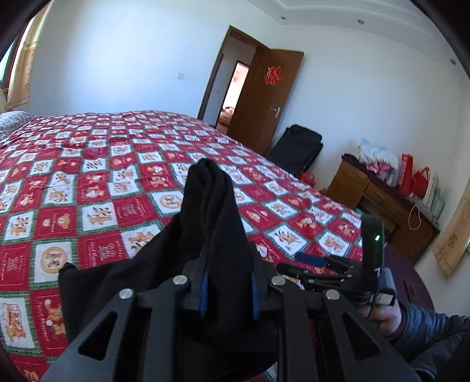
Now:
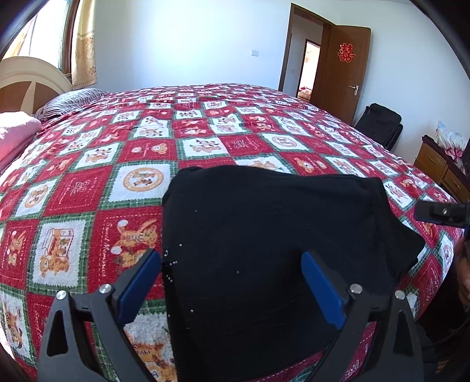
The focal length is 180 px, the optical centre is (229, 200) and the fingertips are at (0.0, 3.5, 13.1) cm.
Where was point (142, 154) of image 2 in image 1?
[50, 230]
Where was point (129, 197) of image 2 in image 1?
[47, 278]
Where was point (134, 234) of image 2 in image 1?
[57, 311]
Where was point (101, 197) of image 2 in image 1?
[29, 278]
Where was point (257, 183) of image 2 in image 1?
[114, 279]
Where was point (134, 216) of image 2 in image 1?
[53, 296]
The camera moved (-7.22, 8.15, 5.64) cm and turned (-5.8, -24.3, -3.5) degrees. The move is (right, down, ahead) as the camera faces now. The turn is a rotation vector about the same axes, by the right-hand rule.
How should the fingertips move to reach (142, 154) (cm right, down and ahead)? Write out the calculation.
Match in image 1: (50, 230)
Lens distortion: too large to triangulate
Depth by eye ≈ 25.3 cm
Right of the camera ≈ -13.6 cm
Down from the camera ≈ -7.2 cm
From the fingertips = (right, down, depth) − fingertips = (-13.6, -7.2, 25.3) − (0.0, 3.5, 13.1) = (-13.6, -10.7, 12.2) cm
Would the fingertips close on that exact spot? no
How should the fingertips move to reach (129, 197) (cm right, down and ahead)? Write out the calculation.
Match in image 1: (47, 278)
Lens distortion: too large to triangulate
Depth by eye ≈ 18.0 cm
Right of the camera ≈ -11.2 cm
Down from the camera ≈ -0.4 cm
From the fingertips = (right, down, depth) − fingertips = (-11.2, -0.4, 18.0) − (0.0, 3.5, 13.1) = (-11.2, -3.9, 4.9) cm
Would the fingertips close on that exact spot? no
